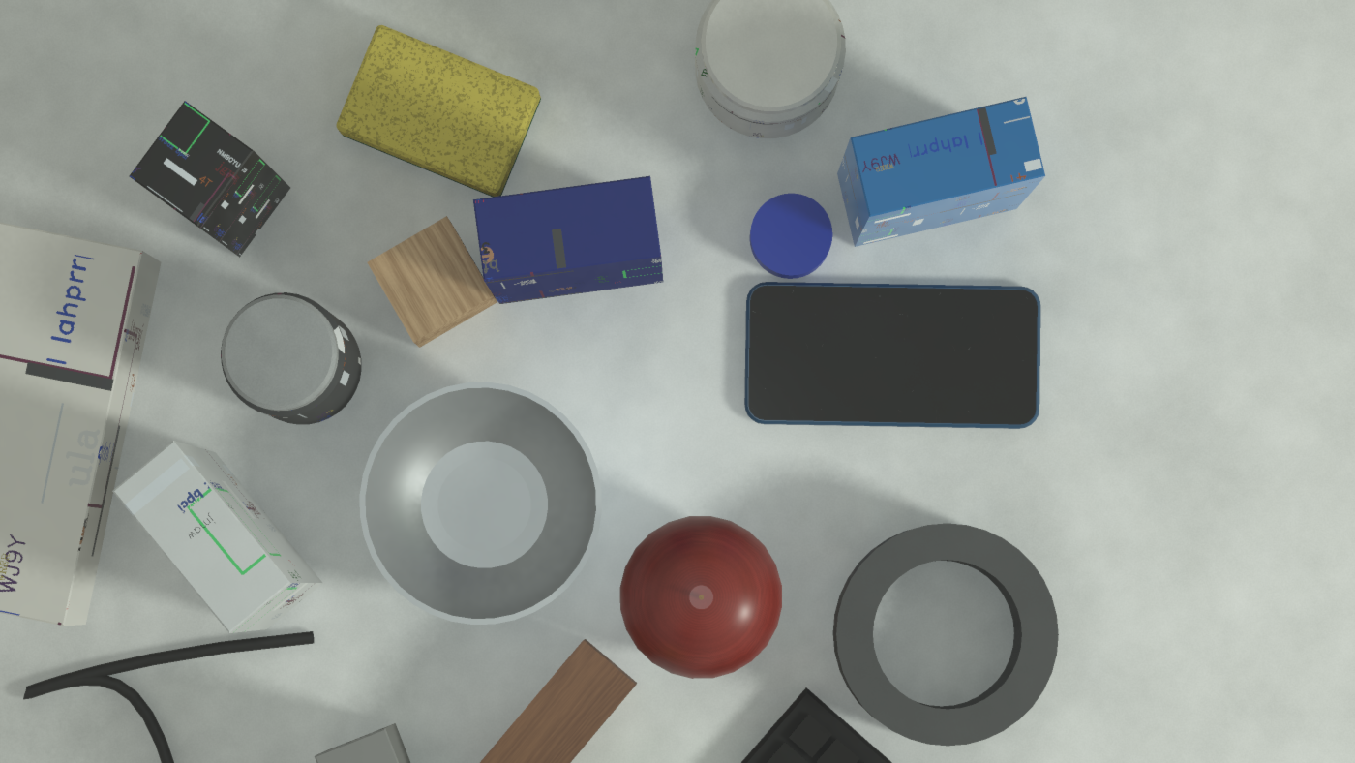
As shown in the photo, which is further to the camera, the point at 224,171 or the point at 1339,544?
the point at 1339,544

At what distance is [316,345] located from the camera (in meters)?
1.91

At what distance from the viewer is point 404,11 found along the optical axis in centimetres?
204.7

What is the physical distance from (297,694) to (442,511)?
12.2 centimetres

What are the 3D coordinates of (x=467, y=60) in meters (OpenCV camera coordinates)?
(-0.109, -0.167, 2.017)

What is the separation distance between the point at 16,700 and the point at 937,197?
0.56 meters

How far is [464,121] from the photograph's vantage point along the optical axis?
6.608ft

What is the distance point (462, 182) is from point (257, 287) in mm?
121

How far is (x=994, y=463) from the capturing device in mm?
2034

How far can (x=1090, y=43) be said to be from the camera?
2045 millimetres

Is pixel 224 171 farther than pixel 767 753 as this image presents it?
No

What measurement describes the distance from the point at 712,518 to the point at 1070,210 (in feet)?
0.83

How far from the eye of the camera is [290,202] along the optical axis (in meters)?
2.04

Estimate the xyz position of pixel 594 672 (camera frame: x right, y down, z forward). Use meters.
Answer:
(-0.042, 0.149, 1.987)

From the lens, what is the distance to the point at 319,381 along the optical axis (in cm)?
191.1

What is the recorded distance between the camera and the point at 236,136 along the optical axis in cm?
204.4
